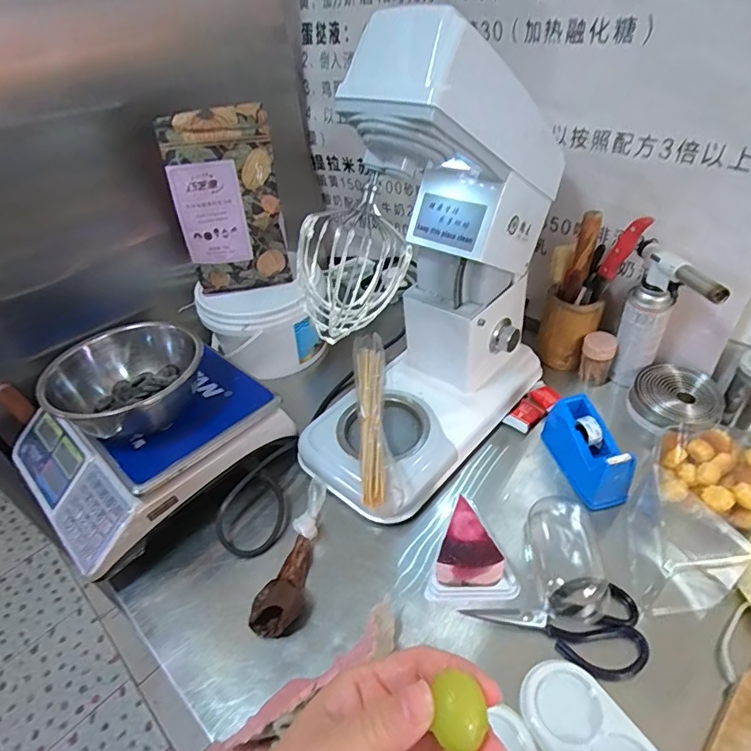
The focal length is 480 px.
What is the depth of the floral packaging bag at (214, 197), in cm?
79.0
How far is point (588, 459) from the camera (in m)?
0.637
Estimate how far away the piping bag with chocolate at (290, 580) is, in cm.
62.0
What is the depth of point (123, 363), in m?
0.632
